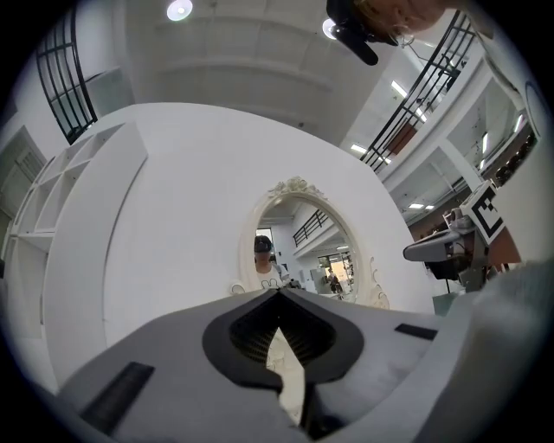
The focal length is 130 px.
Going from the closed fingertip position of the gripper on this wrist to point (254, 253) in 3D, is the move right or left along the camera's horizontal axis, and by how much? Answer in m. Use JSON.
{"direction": "left", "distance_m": 0.088}

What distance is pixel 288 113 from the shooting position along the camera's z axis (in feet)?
12.36

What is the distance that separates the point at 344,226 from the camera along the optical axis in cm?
61.1

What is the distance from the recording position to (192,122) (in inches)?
33.67

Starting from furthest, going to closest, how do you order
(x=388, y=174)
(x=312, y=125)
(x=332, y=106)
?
1. (x=312, y=125)
2. (x=332, y=106)
3. (x=388, y=174)

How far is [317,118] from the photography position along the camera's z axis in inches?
151.74

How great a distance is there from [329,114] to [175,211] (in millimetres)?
5412

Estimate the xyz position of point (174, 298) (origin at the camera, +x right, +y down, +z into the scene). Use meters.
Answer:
(-0.332, 0.250, 0.318)

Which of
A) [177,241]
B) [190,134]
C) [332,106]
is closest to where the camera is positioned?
[177,241]

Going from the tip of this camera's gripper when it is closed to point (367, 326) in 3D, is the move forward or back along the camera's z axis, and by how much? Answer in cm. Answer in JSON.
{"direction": "back", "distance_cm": 6.8}

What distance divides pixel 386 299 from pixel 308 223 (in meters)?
0.53

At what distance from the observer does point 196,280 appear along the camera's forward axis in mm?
365

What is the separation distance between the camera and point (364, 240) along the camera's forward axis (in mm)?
597

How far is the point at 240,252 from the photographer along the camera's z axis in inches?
16.59

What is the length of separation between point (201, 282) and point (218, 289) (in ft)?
0.21

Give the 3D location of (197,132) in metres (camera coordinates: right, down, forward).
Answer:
(-0.598, -0.667, 0.779)

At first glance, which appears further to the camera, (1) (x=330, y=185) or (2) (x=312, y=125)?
(2) (x=312, y=125)

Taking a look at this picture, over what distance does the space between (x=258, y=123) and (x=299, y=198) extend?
93.1cm

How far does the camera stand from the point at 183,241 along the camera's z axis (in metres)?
0.41

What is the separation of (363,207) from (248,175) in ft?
2.37

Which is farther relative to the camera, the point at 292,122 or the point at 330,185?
the point at 292,122

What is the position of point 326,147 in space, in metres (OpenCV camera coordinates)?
(0.465, -0.702, 1.097)

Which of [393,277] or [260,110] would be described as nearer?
[393,277]

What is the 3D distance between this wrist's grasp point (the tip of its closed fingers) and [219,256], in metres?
0.38

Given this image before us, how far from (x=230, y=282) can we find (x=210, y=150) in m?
0.75

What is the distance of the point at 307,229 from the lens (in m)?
0.61

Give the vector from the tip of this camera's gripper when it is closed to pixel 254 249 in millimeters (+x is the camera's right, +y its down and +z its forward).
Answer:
(-88, 46, 341)
